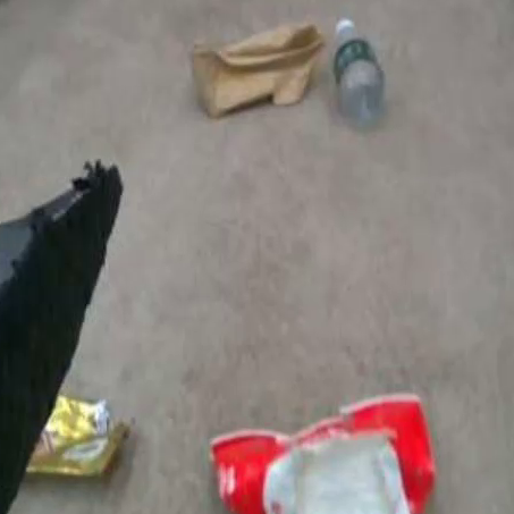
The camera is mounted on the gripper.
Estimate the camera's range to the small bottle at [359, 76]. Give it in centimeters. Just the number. 70.5
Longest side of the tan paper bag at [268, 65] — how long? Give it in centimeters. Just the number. 17.0
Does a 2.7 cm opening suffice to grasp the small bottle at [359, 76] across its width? No
